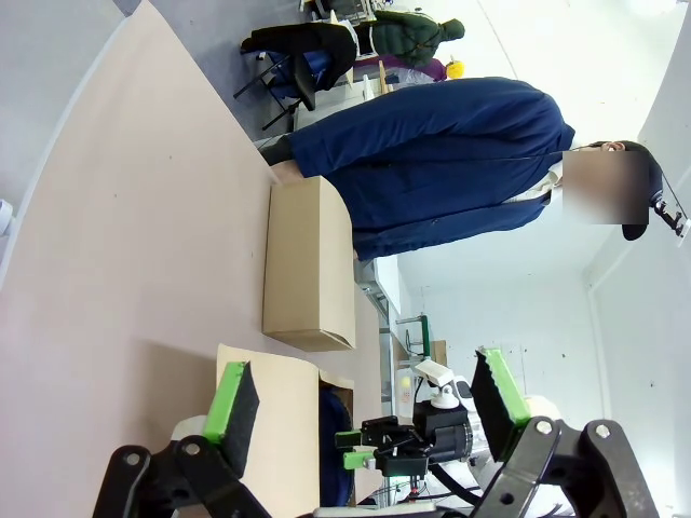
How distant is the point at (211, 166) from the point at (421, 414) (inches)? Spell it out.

seventeen inches

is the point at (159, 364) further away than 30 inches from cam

no

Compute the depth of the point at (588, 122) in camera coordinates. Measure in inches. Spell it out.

one hundred nine inches

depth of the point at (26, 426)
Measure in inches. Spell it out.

seven inches

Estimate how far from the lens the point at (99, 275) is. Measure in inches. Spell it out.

eleven inches

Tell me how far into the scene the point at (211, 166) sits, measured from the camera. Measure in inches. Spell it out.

eighteen inches

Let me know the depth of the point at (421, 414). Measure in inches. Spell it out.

twenty-one inches

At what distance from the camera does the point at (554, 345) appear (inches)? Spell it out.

one hundred forty-one inches

